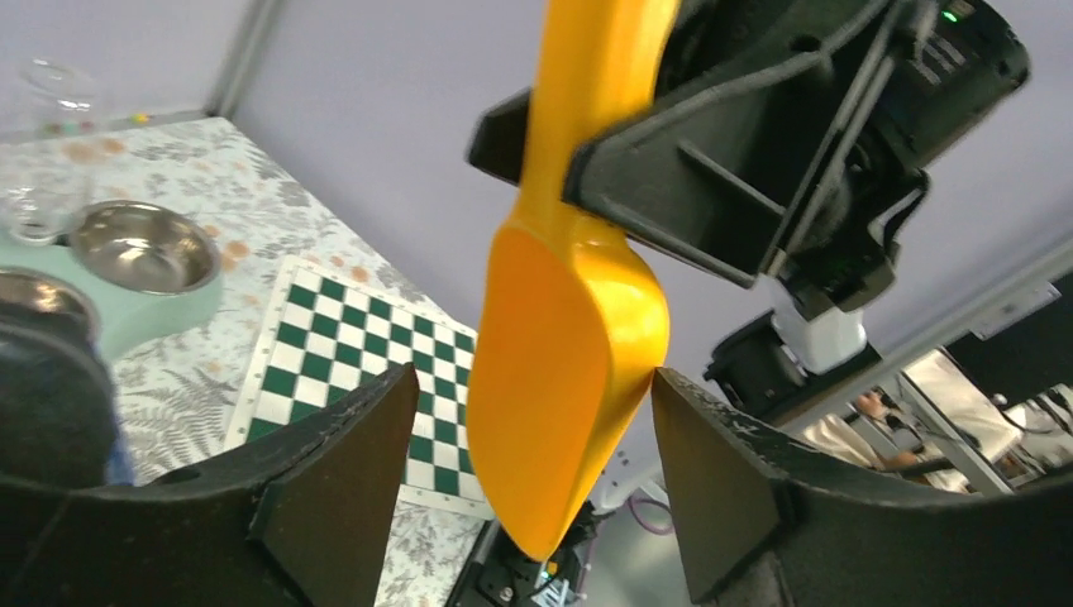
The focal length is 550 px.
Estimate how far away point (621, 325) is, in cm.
12.6
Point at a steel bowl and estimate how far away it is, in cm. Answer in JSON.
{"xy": [32, 290], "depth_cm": 48.1}
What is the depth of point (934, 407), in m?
0.867
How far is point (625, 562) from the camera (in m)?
0.790
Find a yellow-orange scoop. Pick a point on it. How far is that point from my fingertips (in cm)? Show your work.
Where the fingertips would meet: pixel (531, 378), depth ≈ 14.9 cm
Yellow-orange scoop: pixel (575, 323), depth ≈ 13.1 cm
Ahead = object depth - fingertip depth = 13.1 - 14.9 = -1.8 cm
Right of the fingertips ≈ 1.1 cm
Down from the fingertips ≈ -1.5 cm
Total distance = sqrt(ahead^2 + right^2 + down^2) = sqrt((-1.8)^2 + 1.1^2 + (-1.5)^2) = 2.6 cm
